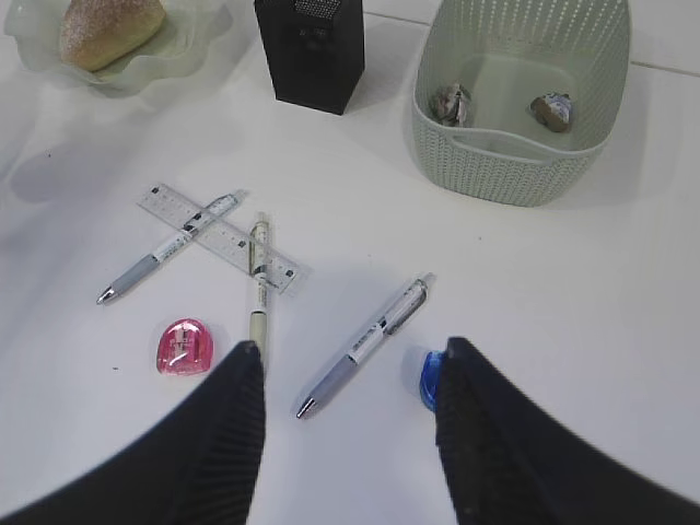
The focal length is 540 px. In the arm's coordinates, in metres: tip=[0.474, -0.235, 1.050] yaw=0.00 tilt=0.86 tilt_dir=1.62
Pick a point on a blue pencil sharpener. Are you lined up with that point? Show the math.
Blue pencil sharpener: pixel (429, 375)
Where the gripper would land, going straight down: (365, 446)
Offset right in the picture: about 0.046 m
Offset up in the picture: about 0.044 m
Picture right, in the arm's axes = (cos(yaw), sin(yaw)) = (cos(0.00), sin(0.00)) = (1.000, 0.000)
Picture up, in the arm's axes = (-sin(yaw), cos(yaw)) = (0.000, 1.000)
Move = offset right * picture right + offset up * picture up = 0.046 * (1.000, 0.000) + 0.044 * (0.000, 1.000) = (0.046, 0.044) m
Goal = tip + move = (0.474, -0.235) + (0.046, 0.044) = (0.520, -0.191) m
Length of the move = sqrt(0.046^2 + 0.044^2) = 0.064 m
Lined up (within 0.02 m)? 0.064 >= 0.02, so no
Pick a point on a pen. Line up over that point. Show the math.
Pen: pixel (366, 345)
Where the gripper would land, going straight down: (365, 446)
Offset right in the picture: about 0.003 m
Offset up in the picture: about 0.070 m
Picture right, in the arm's axes = (cos(yaw), sin(yaw)) = (cos(0.00), sin(0.00)) = (1.000, 0.000)
Picture up, in the arm's axes = (-sin(yaw), cos(yaw)) = (0.000, 1.000)
Move = offset right * picture right + offset up * picture up = 0.003 * (1.000, 0.000) + 0.070 * (0.000, 1.000) = (0.003, 0.070) m
Goal = tip + move = (0.474, -0.235) + (0.003, 0.070) = (0.477, -0.165) m
Length of the move = sqrt(0.003^2 + 0.070^2) = 0.070 m
Already lined up (within 0.02 m)? 0.070 >= 0.02, so no
